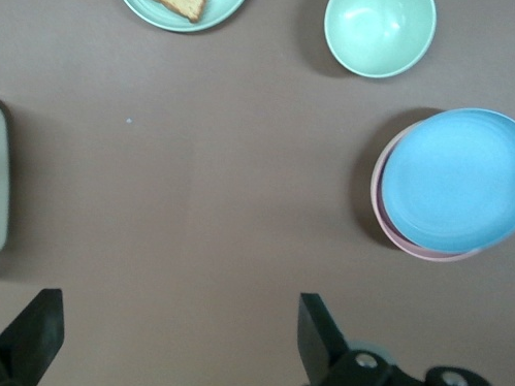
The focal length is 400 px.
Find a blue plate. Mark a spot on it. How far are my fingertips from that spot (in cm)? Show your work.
Where the fingertips would meet: at (181, 314), depth: about 16.4 cm
Blue plate: at (458, 174), depth: about 55.3 cm
Forward = object depth - fingertip depth = 55.3 - 16.4 = 38.9 cm
Right of the fingertips: about 36.2 cm
Down from the fingertips: about -4.6 cm
Straight-line distance = sqrt(forward^2 + right^2 + down^2) = sqrt(38.9^2 + 36.2^2 + (-4.6)^2) = 53.3 cm
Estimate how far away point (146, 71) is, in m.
0.571
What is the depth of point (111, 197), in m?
0.606
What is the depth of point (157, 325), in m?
0.637
